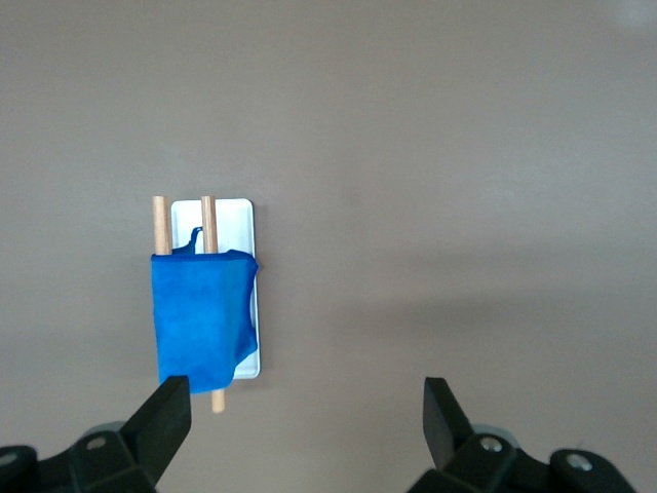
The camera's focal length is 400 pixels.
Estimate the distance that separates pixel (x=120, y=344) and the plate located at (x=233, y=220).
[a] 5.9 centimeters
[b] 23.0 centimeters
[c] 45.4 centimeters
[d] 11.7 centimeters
[b]

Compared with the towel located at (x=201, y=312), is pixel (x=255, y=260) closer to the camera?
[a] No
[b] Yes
[a]

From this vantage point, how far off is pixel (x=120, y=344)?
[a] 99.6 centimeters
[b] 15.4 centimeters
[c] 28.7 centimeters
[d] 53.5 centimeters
[d]

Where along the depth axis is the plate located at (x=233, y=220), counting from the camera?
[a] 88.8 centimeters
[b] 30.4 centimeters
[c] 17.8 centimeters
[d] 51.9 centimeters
[d]

